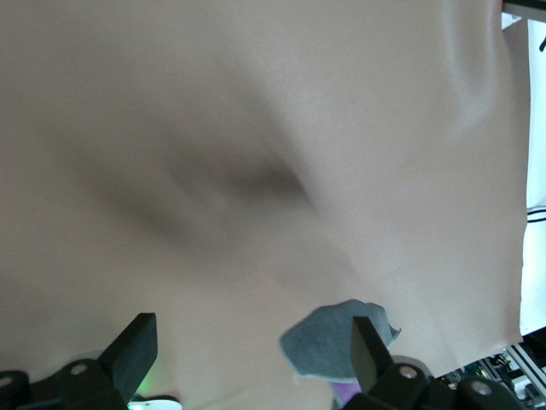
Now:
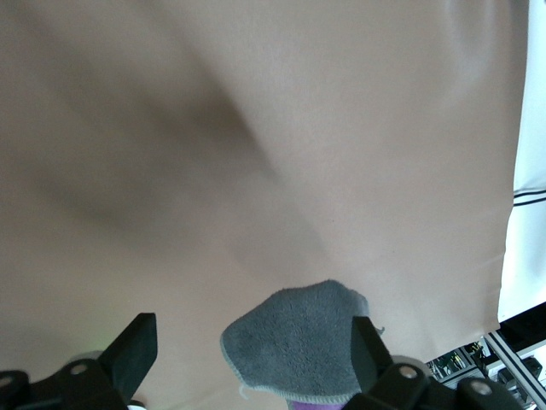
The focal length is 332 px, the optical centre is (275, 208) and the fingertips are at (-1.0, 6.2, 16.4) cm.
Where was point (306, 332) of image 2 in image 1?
[338, 336]
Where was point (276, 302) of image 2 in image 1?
[316, 316]
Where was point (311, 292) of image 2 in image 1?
[340, 308]
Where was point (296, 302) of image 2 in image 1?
[330, 315]
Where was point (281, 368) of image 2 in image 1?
[323, 361]
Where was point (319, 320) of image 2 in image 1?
[346, 327]
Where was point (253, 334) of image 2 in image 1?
[301, 338]
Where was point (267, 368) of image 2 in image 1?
[312, 361]
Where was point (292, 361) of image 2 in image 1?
[329, 356]
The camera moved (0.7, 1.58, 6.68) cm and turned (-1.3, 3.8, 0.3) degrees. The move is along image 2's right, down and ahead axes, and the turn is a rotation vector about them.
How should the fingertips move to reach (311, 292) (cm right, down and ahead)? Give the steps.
In image 1: (340, 308)
Lens distortion: small
Without the rotation = (340, 308) rotated by (1.3, -3.8, -0.3) degrees = (318, 299)
Parallax in x = 318 − 311 = 7 px, too small to triangulate
Depth by eye ≈ 24.5 cm
Right of the camera = (x − centre x) × depth ÷ focal length = (311 − 275) × 24.5 ÷ 332 = 2.7 cm
Down from the camera = (y − centre y) × depth ÷ focal length = (292 − 208) × 24.5 ÷ 332 = 6.2 cm
Offset = (right, down, depth) − fingertips = (2.7, 6.2, 24.5) − (-1.0, 6.2, 16.4) = (3.7, 0.0, 8.1) cm
Would closing now pinch that exact spot? no
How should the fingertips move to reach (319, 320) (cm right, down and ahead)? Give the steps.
In image 1: (346, 327)
Lens distortion: small
Without the rotation = (346, 327) rotated by (1.3, -3.8, -0.3) degrees = (323, 317)
Parallax in x = 323 − 319 = 4 px, too small to triangulate
Depth by eye ≈ 22.8 cm
Right of the camera = (x − centre x) × depth ÷ focal length = (319 − 275) × 22.8 ÷ 332 = 3.0 cm
Down from the camera = (y − centre y) × depth ÷ focal length = (320 − 208) × 22.8 ÷ 332 = 7.7 cm
Offset = (right, down, depth) − fingertips = (3.0, 7.7, 22.8) − (-1.0, 6.2, 16.4) = (4.0, 1.5, 6.4) cm
Would closing now pinch that exact spot? no
